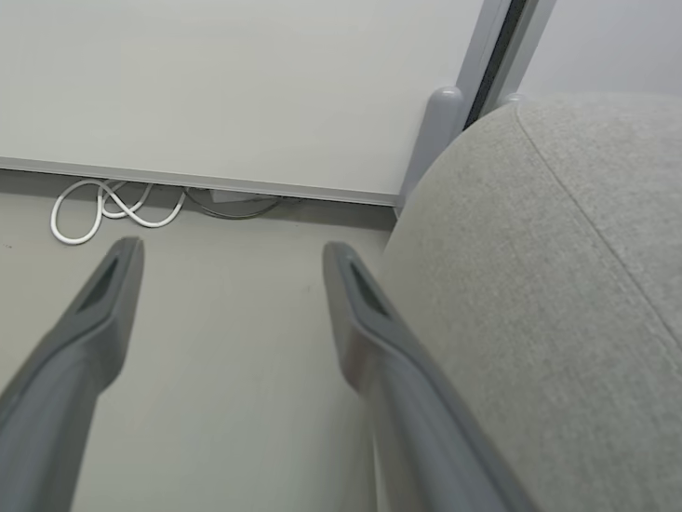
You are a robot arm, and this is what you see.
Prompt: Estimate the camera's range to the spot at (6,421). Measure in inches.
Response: 2.2 in

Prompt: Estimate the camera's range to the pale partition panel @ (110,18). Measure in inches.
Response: 18.9 in

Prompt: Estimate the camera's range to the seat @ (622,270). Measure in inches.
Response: 7.6 in

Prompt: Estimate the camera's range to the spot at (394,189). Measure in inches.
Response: 26.8 in

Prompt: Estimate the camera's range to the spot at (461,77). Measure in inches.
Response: 22.9 in

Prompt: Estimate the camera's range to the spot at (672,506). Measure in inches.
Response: 5.5 in

